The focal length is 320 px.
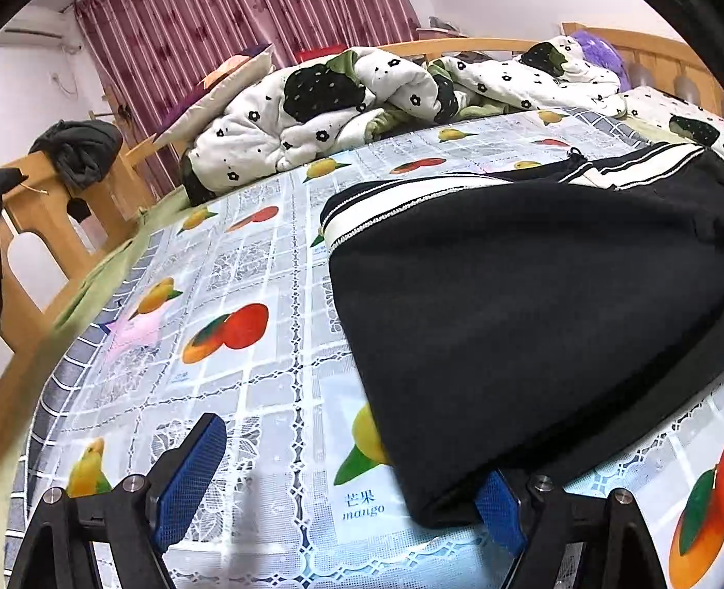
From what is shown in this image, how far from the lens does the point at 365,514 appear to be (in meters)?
0.104

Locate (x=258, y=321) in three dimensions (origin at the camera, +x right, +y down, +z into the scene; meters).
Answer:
(-0.079, 0.020, 0.233)

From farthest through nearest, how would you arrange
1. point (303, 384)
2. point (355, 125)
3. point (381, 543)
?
point (355, 125) > point (303, 384) > point (381, 543)

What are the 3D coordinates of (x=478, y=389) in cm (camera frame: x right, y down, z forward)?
(4.3, 3.4, 10.7)

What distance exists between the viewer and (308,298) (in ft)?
0.788

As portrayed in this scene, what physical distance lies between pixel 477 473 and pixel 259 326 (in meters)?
0.186

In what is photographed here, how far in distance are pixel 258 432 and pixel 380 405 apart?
2.78 inches

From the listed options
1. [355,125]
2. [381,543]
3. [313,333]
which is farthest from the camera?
[355,125]

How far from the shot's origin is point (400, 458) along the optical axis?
0.349 feet

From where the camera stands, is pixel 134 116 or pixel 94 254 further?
pixel 134 116

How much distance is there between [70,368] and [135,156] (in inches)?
35.33

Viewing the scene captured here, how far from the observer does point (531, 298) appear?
0.439ft

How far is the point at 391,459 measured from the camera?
0.364 feet

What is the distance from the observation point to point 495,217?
0.174m

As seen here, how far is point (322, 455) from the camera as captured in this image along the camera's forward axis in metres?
0.131

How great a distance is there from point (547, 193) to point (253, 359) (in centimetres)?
21.9

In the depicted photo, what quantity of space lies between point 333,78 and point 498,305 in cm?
61.6

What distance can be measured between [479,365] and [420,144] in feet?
1.630

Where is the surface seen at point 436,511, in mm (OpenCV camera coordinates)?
(27, 73, 89)

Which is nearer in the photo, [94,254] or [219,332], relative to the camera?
[219,332]

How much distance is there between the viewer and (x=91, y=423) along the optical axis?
0.187m

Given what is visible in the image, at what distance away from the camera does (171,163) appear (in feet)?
6.204
